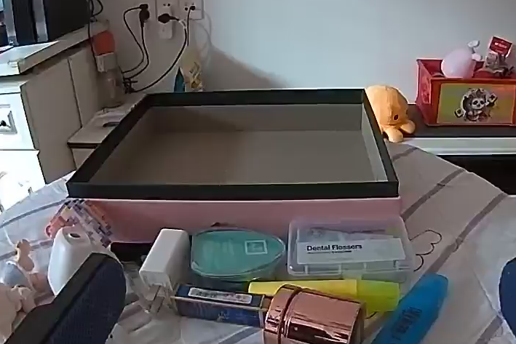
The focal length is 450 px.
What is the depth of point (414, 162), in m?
0.490
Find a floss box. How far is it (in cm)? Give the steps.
Position in the image: (351, 253)
Edge pixels: (287, 249), (406, 249)
Apparent size = 406 - 287 = 119 px
Physical size ≈ 8.5 cm
Distance from the camera = focal length · physical size / apparent size = 450 · 8.5 / 119 = 32.1 cm
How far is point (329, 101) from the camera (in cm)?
55.8
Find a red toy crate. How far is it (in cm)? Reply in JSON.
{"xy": [471, 93], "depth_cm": 132.2}
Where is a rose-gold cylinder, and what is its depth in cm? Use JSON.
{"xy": [314, 326], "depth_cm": 23.9}
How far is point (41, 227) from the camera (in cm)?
37.4
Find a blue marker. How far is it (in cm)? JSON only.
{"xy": [402, 333], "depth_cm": 25.7}
